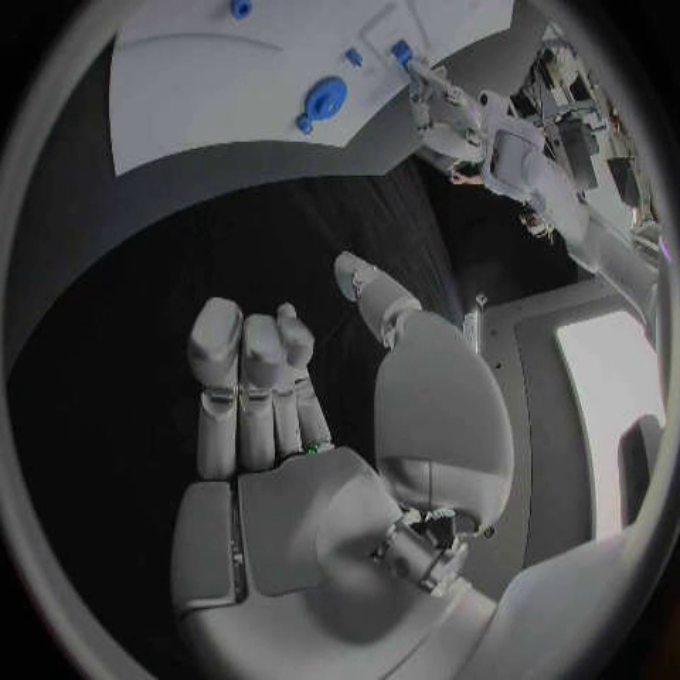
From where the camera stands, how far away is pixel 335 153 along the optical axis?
35.4 cm

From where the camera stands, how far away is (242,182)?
10.10 inches

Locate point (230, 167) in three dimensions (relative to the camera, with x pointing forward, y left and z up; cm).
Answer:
(20.5, 14.9, 19.5)

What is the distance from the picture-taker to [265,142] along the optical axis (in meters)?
0.204

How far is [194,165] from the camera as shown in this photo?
0.506 feet

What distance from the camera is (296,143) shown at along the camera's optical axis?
0.248 m

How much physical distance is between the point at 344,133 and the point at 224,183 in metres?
0.233

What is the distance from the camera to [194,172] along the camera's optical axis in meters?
0.164

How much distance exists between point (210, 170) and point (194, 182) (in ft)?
0.079

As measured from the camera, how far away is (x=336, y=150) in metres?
0.345

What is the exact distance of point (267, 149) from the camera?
0.726 ft

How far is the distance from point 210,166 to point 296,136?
13.6cm

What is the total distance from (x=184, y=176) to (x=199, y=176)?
0.022 metres

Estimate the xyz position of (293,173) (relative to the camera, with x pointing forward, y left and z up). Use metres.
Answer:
(0.339, 0.086, 0.280)

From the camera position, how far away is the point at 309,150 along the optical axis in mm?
290

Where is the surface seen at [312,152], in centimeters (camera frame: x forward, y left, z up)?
(30.1, 4.3, 29.0)
